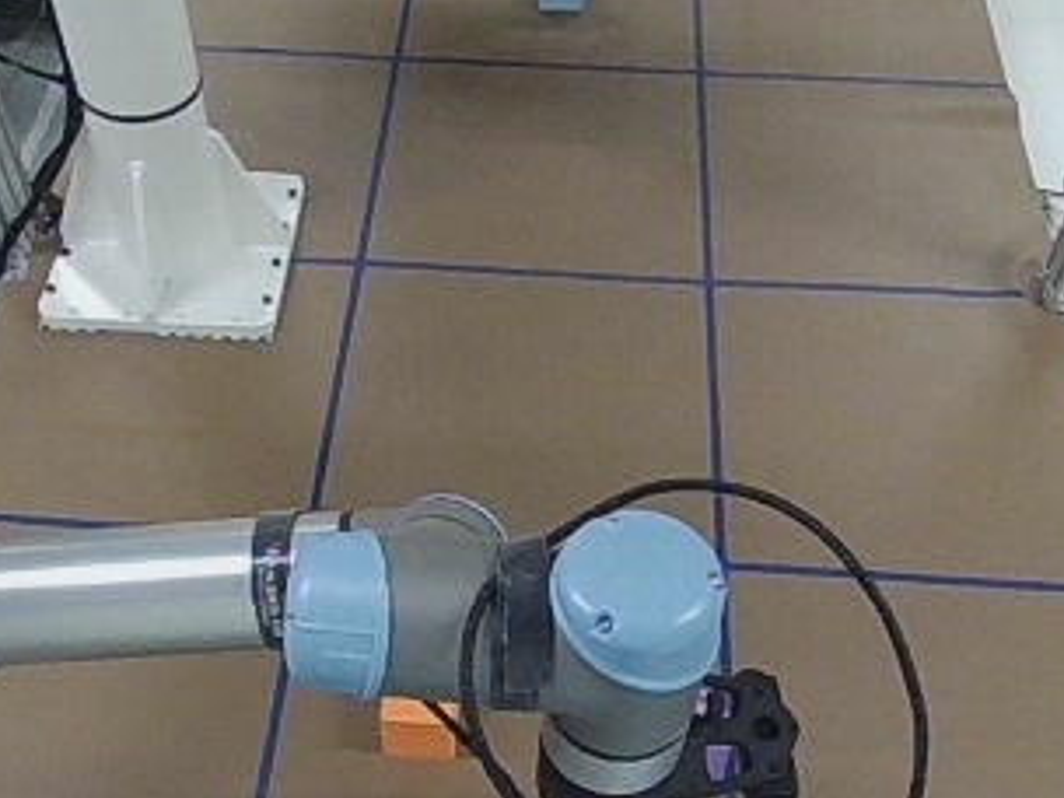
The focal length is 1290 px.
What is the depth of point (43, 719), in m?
1.142
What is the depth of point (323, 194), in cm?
154.5
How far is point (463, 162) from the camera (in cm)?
158.2
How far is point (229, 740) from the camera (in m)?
1.127
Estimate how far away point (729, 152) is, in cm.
159.6
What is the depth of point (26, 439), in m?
1.323
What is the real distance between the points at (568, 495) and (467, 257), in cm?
36.5
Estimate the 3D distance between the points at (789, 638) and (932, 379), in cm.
38.3
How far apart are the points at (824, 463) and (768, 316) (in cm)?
21.3
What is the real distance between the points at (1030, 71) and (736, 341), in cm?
84.4
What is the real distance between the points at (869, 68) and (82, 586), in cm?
141.2
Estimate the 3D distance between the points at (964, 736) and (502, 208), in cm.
81.1
